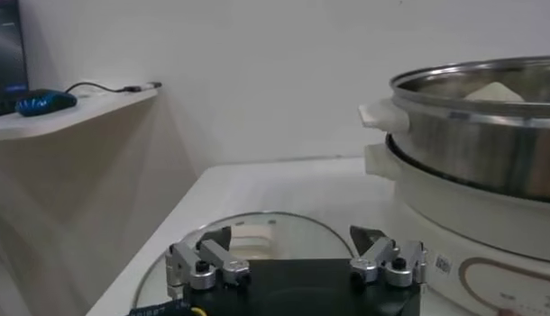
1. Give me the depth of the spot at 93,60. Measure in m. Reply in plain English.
The depth of the spot at 93,60 is 0.700 m.
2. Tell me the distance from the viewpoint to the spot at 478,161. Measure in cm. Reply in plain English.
The range from the camera to the spot at 478,161 is 23.3 cm.
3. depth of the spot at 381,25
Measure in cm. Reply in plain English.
The spot at 381,25 appears at a camera distance of 60.2 cm.
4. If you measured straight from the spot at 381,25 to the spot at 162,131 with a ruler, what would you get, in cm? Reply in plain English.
The straight-line distance between the spot at 381,25 and the spot at 162,131 is 55.7 cm.
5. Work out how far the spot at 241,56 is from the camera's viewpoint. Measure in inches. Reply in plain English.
The spot at 241,56 is at a depth of 25.9 in.
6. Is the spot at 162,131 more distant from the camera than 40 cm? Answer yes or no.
yes
